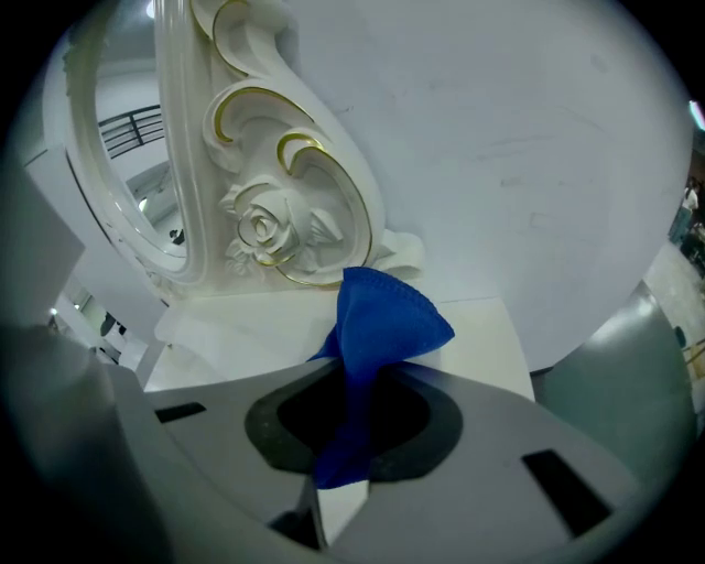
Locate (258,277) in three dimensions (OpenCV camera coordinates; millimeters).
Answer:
(-129, -2, 202)

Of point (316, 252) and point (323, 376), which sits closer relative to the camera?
point (323, 376)

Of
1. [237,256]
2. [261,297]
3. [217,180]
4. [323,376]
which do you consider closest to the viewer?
[323,376]

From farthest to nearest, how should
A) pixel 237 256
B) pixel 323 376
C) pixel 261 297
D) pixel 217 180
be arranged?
1. pixel 261 297
2. pixel 237 256
3. pixel 217 180
4. pixel 323 376

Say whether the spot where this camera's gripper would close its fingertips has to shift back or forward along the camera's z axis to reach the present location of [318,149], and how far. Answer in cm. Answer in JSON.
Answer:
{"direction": "back", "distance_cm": 2.4}

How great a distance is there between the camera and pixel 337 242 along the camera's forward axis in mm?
134

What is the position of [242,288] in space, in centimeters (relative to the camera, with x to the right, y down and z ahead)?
(-17.9, 1.5, 23.3)

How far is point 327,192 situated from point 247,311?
0.208 m

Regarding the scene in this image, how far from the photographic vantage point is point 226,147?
87 millimetres

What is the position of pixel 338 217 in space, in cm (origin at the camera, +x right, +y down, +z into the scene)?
(-1.3, -4.6, 12.1)

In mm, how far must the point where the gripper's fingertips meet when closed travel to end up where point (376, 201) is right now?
109

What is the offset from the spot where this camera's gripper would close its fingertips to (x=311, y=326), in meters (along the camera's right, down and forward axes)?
(-0.040, -0.002, 0.061)

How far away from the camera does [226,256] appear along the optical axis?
180mm

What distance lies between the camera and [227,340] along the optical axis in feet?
0.619

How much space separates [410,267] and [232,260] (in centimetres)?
21.2

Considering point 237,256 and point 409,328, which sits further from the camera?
point 237,256

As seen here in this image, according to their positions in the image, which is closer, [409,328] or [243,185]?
[409,328]

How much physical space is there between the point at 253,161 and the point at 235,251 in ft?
0.383

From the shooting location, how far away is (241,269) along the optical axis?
0.644 feet

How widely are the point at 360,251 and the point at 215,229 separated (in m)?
0.162

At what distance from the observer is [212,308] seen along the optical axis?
0.846 ft

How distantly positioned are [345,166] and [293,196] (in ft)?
0.146

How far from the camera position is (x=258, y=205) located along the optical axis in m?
0.112

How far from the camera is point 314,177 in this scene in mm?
101

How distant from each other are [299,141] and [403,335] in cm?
13.3

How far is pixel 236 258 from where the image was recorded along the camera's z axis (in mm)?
181

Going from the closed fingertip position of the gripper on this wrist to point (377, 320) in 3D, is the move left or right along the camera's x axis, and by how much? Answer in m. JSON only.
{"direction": "right", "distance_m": 0.019}
